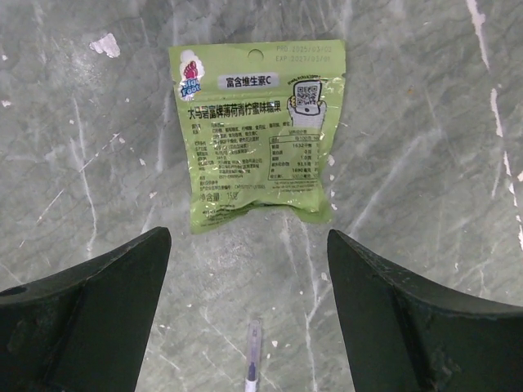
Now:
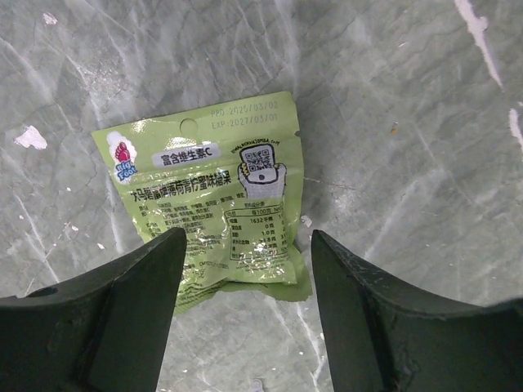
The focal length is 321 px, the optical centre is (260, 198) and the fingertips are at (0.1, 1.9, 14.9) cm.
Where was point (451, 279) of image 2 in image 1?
[434, 229]
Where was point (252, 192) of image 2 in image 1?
[297, 121]
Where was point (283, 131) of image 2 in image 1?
[333, 72]
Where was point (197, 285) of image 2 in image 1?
[229, 206]
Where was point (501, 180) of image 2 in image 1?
[480, 146]
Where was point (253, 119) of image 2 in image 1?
[310, 58]
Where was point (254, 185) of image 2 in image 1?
[300, 115]
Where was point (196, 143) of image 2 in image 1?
[259, 71]
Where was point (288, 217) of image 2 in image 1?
[322, 148]
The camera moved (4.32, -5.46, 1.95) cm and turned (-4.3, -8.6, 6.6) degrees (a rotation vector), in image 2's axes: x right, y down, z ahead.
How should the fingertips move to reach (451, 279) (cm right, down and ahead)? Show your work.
In image 1: (434, 229)
Lens distortion: small
Corrected for the turn = (434, 229) rotated by (4.3, 8.6, -6.6) degrees = (503, 182)
Disparity in y = 182 - 279 = -97 px
Pixels from centre = 182 - 198 = -16 px
Depth = (focal length * move down - pixels from centre * move ahead) / disparity = (321 * (-5.46) - (-16) * 1.95) / (-97) = (-1752.66 - (-31.2)) / (-97) = -1721.46 / (-97) = 17.7 cm
Right of the camera: about 10.7 cm
Down from the camera: about 4.6 cm
From the fingertips = (right, down, depth) - fingertips = (10.7, 4.6, 17.7) - (0.1, 1.9, 14.9) = (10.6, 2.7, 2.8) cm
Would closing now pinch that exact spot? no
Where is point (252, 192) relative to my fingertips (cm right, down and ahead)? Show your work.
In image 1: (297, 121)
Lens distortion: small
Corrected for the turn = (297, 121) rotated by (4.3, 8.6, -6.6) degrees = (337, 86)
Disparity in y = 86 - 192 = -106 px
Pixels from centre = 86 - 198 = -112 px
Depth = (focal length * move down - pixels from centre * move ahead) / disparity = (321 * (-5.46) - (-112) * 1.95) / (-106) = (-1752.66 - (-218.4)) / (-106) = -1534.26 / (-106) = 14.5 cm
Right of the camera = (x - centre x) * depth / focal length = (252 - 260) * 14.5 / 321 = -0.4 cm
Down from the camera = (y - centre y) * depth / focal length = (192 - 198) * 14.5 / 321 = -0.3 cm
From the fingertips = (right, down, depth) - fingertips = (-0.4, -0.3, 14.5) - (0.1, 1.9, 14.9) = (-0.5, -2.2, -0.4) cm
Would closing now pinch that exact spot? maybe
